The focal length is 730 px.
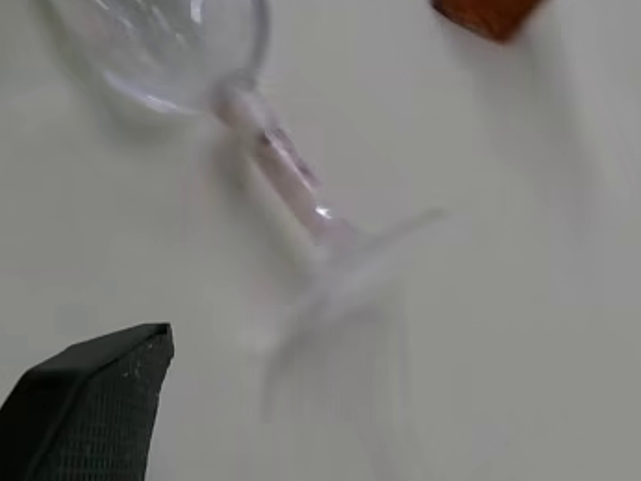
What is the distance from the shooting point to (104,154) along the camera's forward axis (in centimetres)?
25.9

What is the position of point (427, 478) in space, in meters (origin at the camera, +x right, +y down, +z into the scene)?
(0.036, 0.082, 0.246)

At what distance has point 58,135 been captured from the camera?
25.5 centimetres

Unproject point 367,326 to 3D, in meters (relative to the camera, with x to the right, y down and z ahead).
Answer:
(0.017, 0.032, 0.268)

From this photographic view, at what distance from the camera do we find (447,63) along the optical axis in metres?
0.372

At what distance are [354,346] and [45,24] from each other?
163 millimetres

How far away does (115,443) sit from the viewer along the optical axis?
0.079 m

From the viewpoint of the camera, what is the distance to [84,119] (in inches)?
10.33

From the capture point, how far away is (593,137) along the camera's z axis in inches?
15.36

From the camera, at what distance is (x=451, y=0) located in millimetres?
369

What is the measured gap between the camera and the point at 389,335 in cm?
26.9

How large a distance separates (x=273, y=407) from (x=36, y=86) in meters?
0.140

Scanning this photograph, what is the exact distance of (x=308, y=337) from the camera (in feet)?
0.839

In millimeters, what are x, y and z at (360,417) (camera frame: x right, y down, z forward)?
(14, 61, 248)

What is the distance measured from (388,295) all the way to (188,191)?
0.083 meters
